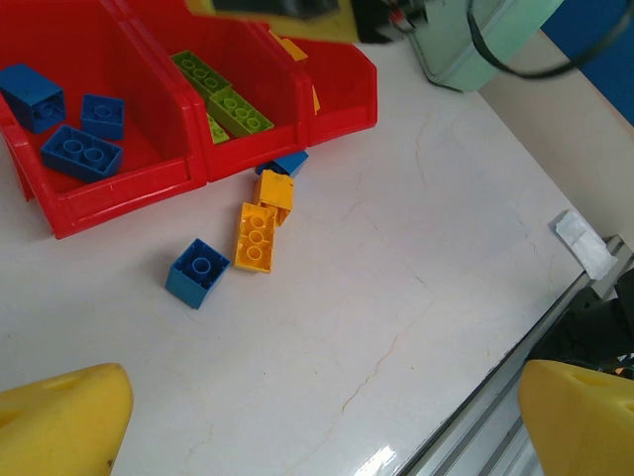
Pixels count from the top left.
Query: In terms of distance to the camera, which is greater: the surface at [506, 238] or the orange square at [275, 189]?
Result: the surface at [506, 238]
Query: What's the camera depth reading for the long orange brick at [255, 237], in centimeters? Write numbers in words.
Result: thirty-four centimetres
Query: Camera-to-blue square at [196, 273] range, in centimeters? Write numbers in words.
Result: twenty-eight centimetres
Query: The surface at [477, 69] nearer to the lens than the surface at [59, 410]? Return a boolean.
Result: false
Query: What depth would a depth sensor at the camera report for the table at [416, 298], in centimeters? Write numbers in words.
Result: forty-one centimetres
